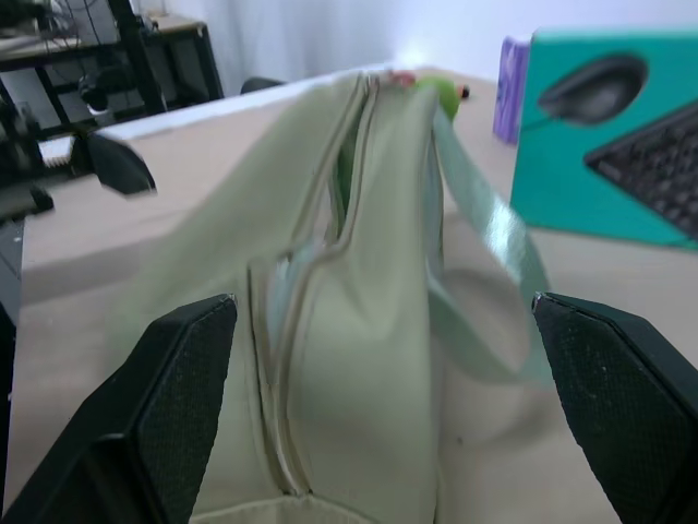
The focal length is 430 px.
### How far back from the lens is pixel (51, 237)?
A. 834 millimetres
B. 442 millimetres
B

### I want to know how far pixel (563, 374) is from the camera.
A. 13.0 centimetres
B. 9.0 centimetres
B

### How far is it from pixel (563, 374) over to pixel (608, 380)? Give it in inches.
0.6 inches

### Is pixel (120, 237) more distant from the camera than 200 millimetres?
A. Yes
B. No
A

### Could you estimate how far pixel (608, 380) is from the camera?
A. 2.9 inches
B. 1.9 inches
A

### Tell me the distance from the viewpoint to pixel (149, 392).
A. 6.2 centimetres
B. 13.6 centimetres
A

